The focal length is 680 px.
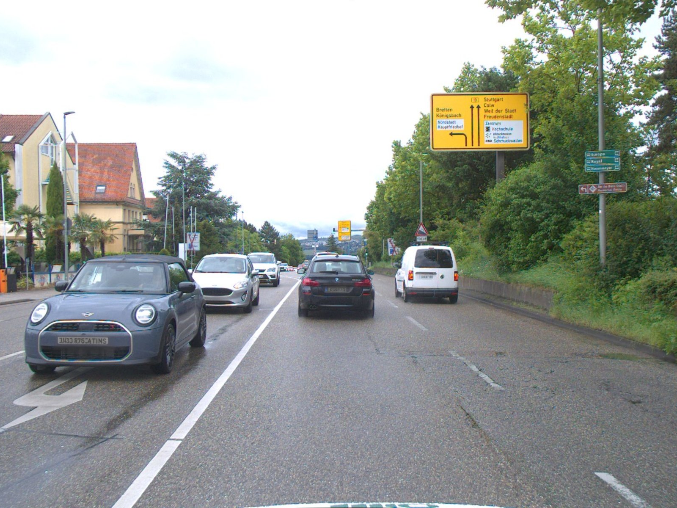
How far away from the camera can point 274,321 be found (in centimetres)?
1463

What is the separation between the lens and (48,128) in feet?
210

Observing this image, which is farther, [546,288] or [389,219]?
[389,219]

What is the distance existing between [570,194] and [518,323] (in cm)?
660

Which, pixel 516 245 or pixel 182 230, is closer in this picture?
pixel 516 245

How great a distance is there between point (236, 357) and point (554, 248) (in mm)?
13648

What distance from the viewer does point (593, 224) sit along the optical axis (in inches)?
672

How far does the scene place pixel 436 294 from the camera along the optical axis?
21.9 metres

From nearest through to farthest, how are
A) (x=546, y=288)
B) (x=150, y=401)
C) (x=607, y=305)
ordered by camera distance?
(x=150, y=401) < (x=607, y=305) < (x=546, y=288)

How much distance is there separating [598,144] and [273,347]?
12351 mm

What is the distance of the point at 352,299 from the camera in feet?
50.0

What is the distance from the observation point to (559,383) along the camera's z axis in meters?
7.99

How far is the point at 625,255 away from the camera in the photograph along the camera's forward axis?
580 inches

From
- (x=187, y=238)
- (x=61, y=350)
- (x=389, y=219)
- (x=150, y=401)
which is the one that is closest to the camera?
(x=150, y=401)

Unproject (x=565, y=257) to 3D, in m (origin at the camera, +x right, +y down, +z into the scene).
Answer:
(6.42, 0.09, 19.26)

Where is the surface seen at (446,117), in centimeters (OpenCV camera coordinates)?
(393, -471, 2473)

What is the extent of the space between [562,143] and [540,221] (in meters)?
2.28

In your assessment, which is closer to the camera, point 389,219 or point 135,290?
point 135,290

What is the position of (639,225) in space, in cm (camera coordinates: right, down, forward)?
(674, -62, 1522)

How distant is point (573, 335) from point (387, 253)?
5876 cm

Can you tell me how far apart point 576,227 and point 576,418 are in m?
12.2

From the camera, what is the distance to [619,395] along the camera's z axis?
286 inches

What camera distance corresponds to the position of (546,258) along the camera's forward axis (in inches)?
839
